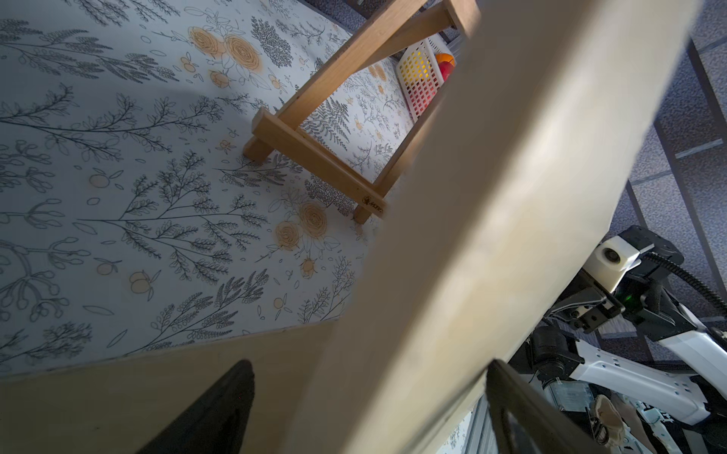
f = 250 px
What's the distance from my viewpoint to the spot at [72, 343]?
14.0cm
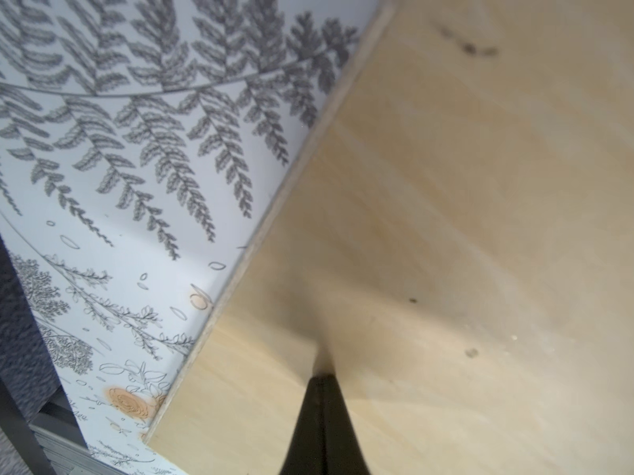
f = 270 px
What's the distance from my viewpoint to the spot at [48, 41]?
7.3cm
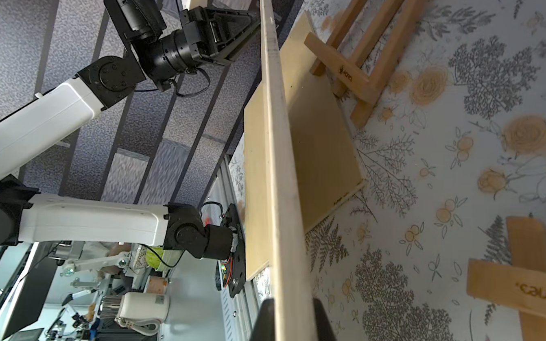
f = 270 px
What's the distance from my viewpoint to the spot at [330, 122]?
39.6cm
